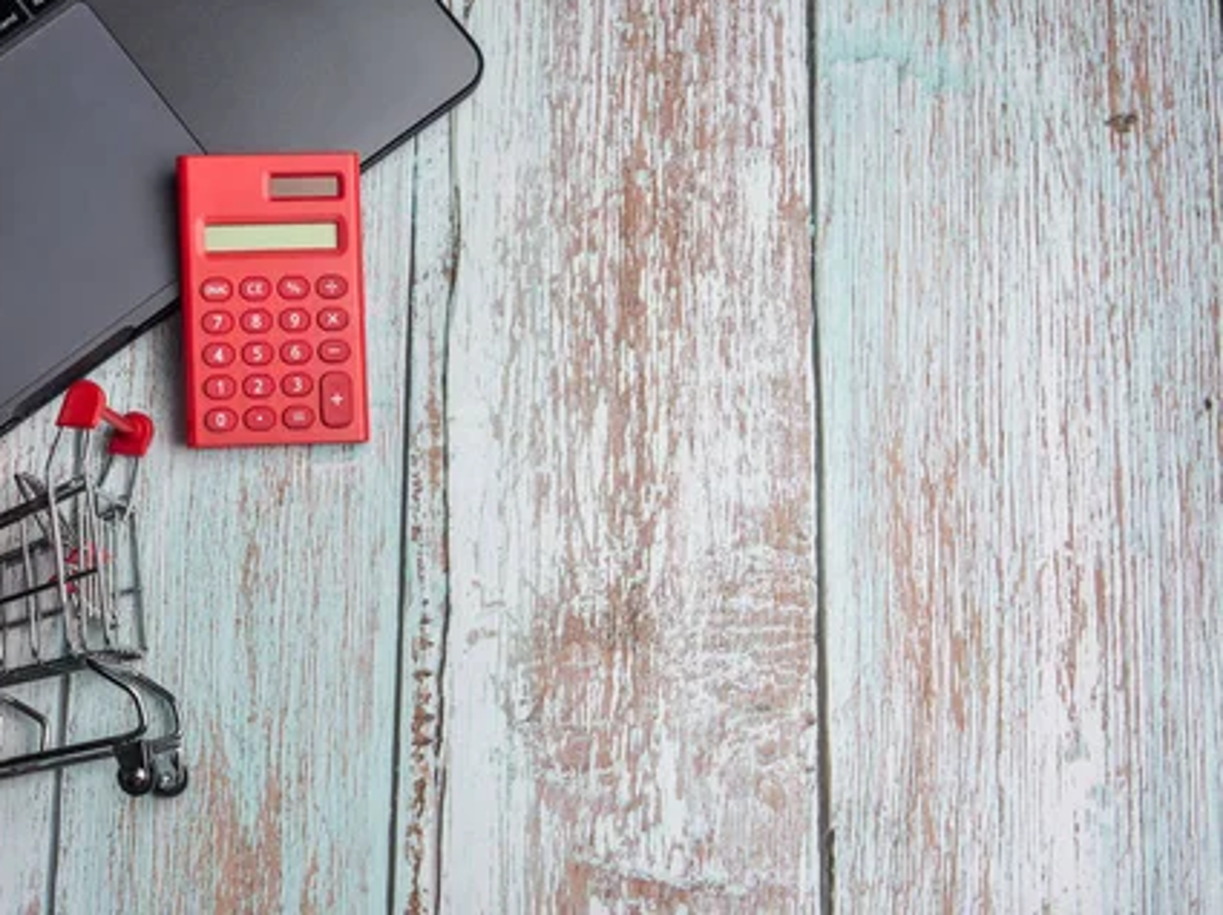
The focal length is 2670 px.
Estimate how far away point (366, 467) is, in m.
0.931
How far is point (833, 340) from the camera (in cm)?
94.7
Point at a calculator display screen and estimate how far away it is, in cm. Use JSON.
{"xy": [269, 237], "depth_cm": 91.4}
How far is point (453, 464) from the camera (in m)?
0.932
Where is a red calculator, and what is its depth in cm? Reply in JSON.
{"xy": [274, 300], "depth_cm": 91.3}
